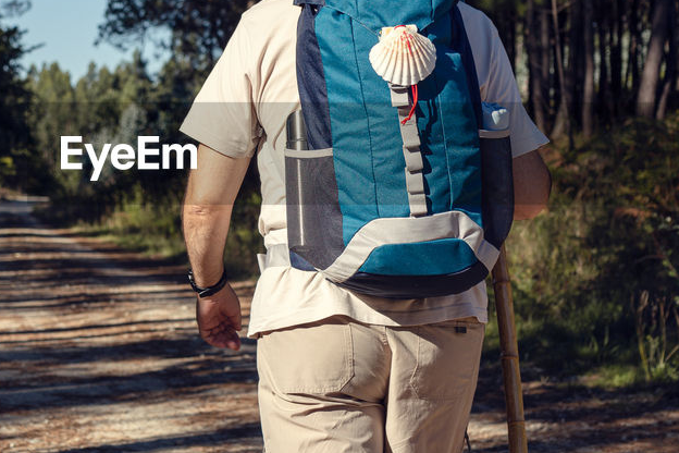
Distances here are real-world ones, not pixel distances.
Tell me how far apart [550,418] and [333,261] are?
16.5 feet

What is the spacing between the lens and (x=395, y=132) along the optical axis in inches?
95.1

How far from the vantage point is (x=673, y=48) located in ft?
69.0

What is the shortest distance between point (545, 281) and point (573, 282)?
31 centimetres

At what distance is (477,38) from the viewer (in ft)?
8.68

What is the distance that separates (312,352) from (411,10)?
0.75m

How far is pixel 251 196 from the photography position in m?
21.3

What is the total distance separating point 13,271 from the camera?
675 inches

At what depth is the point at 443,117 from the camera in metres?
2.46

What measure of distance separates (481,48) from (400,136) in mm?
359

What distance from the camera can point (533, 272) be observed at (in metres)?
11.3

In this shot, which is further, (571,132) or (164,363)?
(571,132)

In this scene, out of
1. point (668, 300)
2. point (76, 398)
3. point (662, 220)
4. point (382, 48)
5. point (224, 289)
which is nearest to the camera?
point (382, 48)

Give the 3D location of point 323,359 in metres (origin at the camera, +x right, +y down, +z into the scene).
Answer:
(-0.03, 0.28, 2.51)

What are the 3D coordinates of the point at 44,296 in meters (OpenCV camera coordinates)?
(-3.46, 0.83, 13.70)

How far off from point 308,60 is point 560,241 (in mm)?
9390

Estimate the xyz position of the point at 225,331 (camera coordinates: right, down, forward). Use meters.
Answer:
(-0.28, 0.26, 2.90)

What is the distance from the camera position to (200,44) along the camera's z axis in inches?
1055

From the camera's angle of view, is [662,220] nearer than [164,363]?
No

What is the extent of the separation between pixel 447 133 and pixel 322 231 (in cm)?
33

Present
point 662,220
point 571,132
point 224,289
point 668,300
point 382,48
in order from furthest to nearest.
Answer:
point 571,132 → point 662,220 → point 668,300 → point 224,289 → point 382,48

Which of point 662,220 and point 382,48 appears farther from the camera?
point 662,220

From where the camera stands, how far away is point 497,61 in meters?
2.68
